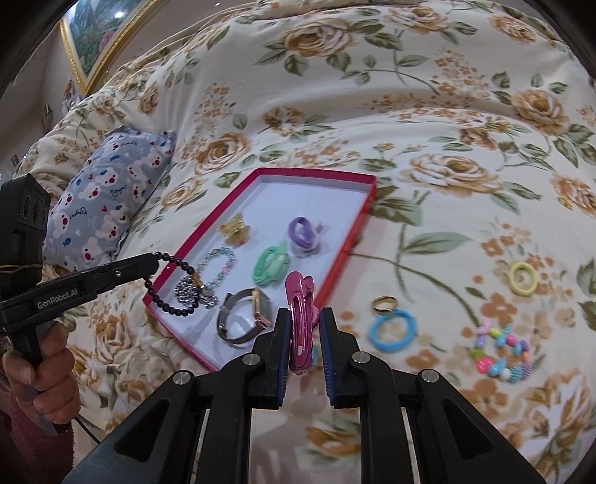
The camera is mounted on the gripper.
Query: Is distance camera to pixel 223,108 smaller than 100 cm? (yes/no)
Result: Yes
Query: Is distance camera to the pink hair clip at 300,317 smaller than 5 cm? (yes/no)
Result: No
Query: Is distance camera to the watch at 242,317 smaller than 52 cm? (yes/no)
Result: Yes
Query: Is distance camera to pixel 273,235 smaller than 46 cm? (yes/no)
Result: Yes
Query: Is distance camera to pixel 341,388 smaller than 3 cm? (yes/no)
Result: No
